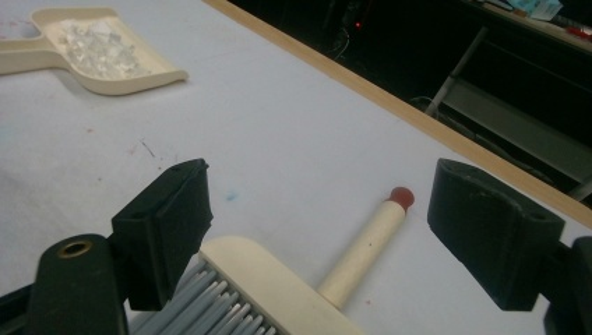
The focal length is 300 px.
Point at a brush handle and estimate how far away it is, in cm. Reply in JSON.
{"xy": [339, 282], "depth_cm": 20.0}
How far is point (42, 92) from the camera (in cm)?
28.0
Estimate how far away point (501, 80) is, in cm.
135.9
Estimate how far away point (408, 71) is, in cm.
166.2
